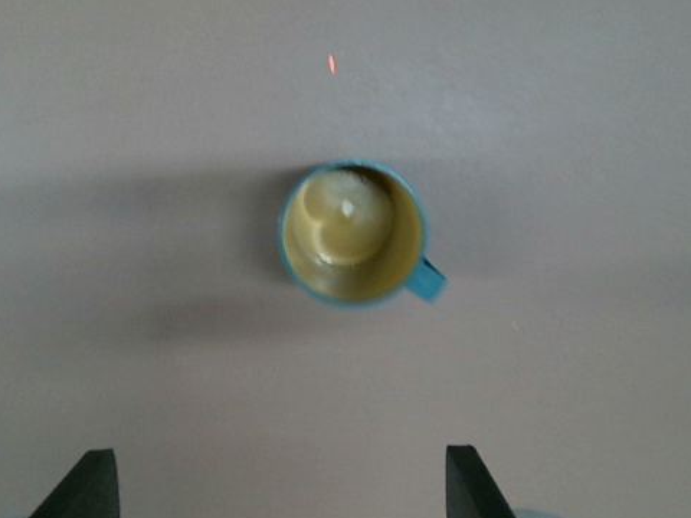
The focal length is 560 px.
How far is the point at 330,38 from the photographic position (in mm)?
372

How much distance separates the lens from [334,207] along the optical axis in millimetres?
391

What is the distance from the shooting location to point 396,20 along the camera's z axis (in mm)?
371

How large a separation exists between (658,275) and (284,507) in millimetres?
330

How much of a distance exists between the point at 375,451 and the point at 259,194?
213 mm

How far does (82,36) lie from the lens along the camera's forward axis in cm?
36.4

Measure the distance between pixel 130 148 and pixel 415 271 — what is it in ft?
0.70

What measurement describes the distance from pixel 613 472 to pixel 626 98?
0.922ft

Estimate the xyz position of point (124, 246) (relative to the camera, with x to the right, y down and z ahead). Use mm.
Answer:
(-158, -9, 391)

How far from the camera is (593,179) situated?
15.62 inches

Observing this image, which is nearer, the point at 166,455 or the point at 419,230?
the point at 419,230

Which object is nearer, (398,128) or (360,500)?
(398,128)

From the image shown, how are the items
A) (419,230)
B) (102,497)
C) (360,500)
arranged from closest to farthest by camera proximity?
1. (102,497)
2. (419,230)
3. (360,500)

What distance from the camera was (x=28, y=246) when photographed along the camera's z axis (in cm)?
38.8

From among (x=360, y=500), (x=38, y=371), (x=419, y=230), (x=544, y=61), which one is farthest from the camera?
(x=360, y=500)

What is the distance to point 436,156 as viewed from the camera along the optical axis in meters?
0.39

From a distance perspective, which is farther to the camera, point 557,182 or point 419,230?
point 557,182

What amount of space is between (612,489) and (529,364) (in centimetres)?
12.6

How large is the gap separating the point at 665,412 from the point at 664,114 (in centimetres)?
22.1

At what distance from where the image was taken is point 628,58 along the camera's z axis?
1.255 feet

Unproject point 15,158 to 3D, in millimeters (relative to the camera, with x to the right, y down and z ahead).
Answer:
(-231, -70, 376)

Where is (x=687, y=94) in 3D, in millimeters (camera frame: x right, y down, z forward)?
(234, -113, 389)

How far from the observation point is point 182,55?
14.53 inches
